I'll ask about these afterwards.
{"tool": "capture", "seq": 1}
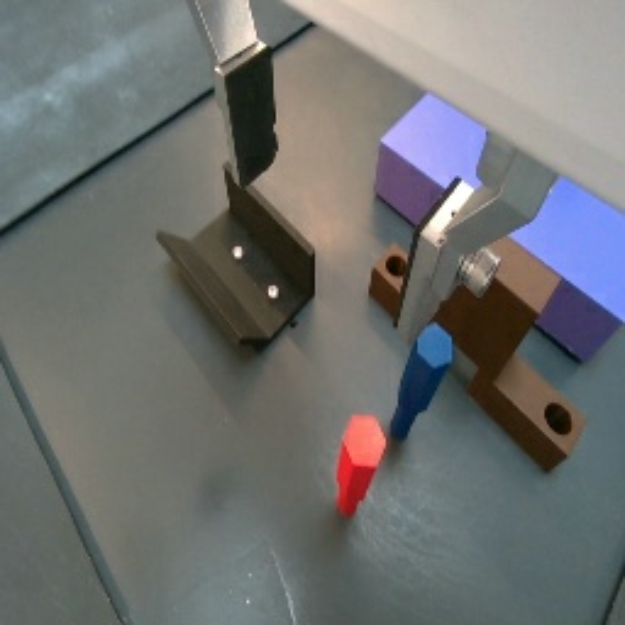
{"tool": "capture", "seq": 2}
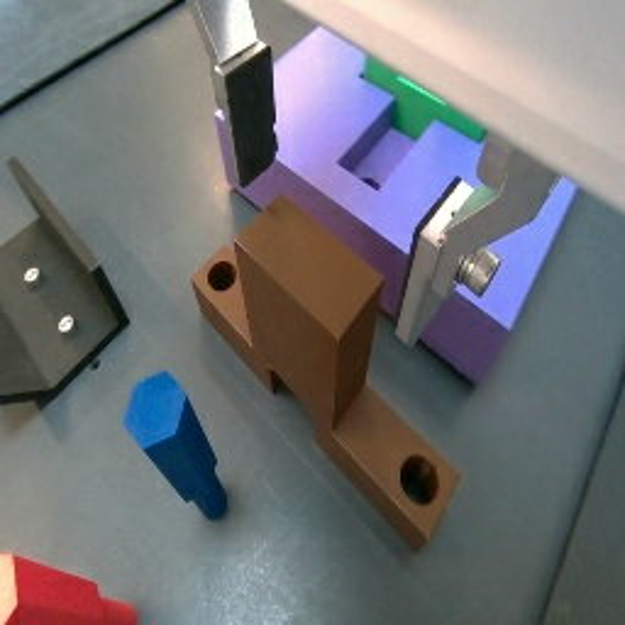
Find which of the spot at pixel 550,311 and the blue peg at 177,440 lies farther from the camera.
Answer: The spot at pixel 550,311.
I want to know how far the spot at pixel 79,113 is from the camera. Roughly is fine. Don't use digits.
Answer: Fifteen inches.
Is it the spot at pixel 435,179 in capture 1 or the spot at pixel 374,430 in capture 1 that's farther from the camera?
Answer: The spot at pixel 435,179 in capture 1.
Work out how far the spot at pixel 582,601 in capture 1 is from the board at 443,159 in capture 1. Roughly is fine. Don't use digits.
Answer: Eleven inches.
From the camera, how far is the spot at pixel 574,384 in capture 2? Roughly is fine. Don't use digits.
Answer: Ten inches.
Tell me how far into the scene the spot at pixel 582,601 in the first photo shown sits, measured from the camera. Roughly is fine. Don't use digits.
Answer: Ten inches.
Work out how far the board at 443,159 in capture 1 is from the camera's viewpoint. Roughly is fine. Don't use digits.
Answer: Fourteen inches.
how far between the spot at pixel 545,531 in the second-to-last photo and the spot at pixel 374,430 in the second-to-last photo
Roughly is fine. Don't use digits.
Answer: Seven inches.
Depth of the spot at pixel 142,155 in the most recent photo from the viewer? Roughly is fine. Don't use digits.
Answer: Fourteen inches.
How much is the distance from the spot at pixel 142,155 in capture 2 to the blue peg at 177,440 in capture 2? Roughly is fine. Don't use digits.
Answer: Eleven inches.
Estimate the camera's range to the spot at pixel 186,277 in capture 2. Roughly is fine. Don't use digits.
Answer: Eleven inches.
